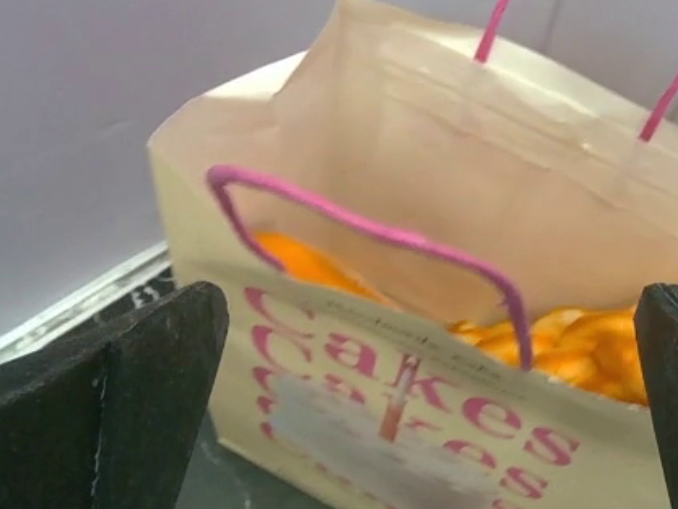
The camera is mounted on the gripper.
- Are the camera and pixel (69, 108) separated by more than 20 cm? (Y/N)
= Y.
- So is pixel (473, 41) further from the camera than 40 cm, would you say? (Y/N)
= N.
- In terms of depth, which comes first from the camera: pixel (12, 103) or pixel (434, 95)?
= pixel (434, 95)
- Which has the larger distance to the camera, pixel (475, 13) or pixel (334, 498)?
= pixel (334, 498)
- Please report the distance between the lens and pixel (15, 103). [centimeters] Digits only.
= 37.5
